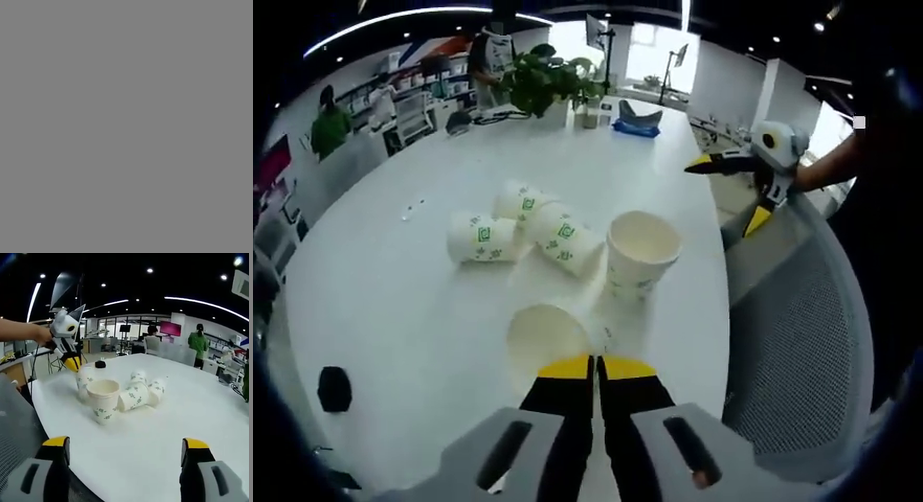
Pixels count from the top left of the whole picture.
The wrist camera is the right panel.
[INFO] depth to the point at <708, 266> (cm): 31.3
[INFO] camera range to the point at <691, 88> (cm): 369.3
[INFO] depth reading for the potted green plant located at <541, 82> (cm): 54.0
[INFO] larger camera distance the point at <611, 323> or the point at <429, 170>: point at <429, 170>
